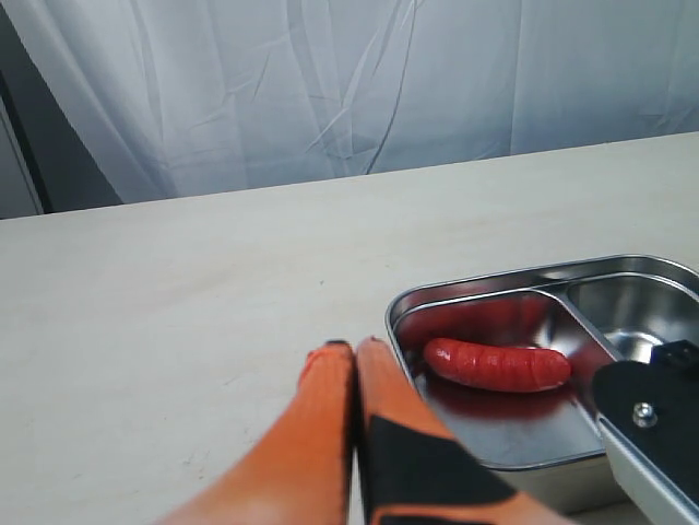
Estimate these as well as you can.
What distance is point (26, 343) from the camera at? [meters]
0.432 m
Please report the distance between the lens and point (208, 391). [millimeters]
379 mm
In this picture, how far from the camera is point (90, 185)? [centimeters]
99.4 cm
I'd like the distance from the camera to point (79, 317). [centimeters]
45.9 cm
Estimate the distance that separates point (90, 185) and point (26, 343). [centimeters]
62.8 cm
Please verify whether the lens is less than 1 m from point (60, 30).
yes
